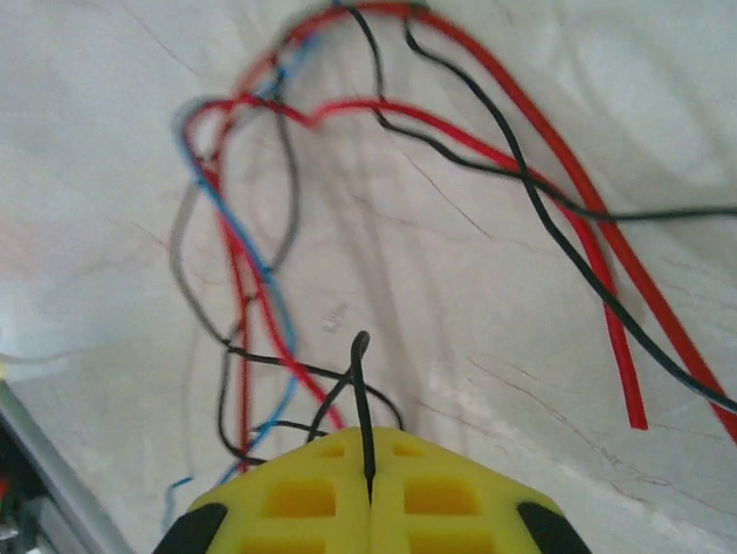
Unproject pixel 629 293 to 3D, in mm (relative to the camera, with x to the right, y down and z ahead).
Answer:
(56, 4, 99)

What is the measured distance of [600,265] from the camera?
0.100 metres

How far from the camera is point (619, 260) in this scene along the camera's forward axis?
99 mm

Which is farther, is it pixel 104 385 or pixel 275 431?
pixel 104 385

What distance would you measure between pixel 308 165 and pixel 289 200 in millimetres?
13

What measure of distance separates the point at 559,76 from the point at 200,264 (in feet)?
0.442

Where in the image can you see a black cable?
(362,389)

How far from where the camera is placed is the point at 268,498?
0.067m

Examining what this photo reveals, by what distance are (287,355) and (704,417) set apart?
0.109 metres

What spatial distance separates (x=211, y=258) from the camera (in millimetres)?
171

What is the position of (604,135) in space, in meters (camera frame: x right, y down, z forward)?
(0.051, -0.030, 0.099)

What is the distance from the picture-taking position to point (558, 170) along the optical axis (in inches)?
4.11

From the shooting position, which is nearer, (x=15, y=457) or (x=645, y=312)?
(x=645, y=312)

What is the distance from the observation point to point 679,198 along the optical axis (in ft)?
0.304

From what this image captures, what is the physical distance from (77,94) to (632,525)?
0.266 metres

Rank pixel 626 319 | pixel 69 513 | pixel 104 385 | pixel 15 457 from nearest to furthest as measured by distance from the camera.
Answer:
pixel 626 319 → pixel 104 385 → pixel 69 513 → pixel 15 457

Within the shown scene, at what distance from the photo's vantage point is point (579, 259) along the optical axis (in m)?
0.101

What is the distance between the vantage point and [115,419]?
0.218 metres
